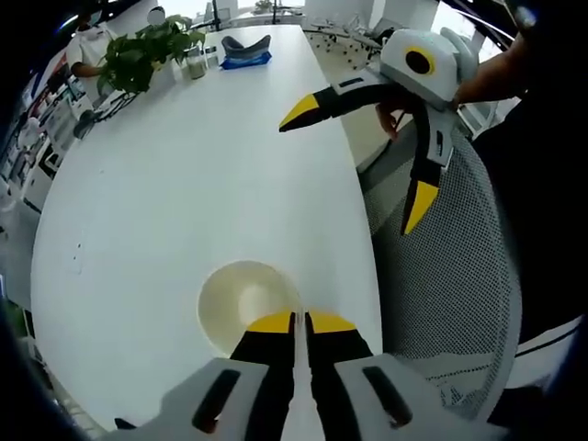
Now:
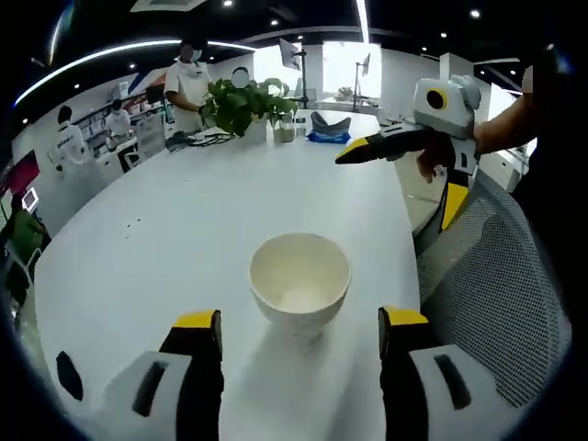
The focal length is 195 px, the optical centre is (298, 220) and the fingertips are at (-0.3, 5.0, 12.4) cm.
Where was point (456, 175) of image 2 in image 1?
[428, 166]
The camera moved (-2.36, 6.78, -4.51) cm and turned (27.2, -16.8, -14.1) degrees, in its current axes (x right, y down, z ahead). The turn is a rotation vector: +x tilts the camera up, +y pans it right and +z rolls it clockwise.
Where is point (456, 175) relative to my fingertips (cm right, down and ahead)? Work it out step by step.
Match in image 1: (428, 166)
Lens distortion: large, but it has little effect on this depth
With the camera's turn undone = (428, 166) rotated by (-27.2, 16.8, 14.1) degrees = (540, 312)
Parallax in y = 312 - 175 = 137 px
Pixels from centre = 312 - 220 = 92 px
Depth = (focal length · move down - pixels from centre · move ahead) / parallax = (195 · 6.78 - 92 · (-4.51)) / 137 = (1322.1 - (-414.92)) / 137 = 1737.02 / 137 = 12.7 cm
Right of the camera ≈ 14.0 cm
Down from the camera ≈ -4.0 cm
Offset = (right, down, depth) - fingertips = (14.0, -4.0, 12.7) - (-0.3, 5.0, 12.4) = (14.3, -9.0, 0.3) cm
Would the fingertips close on that exact spot? no
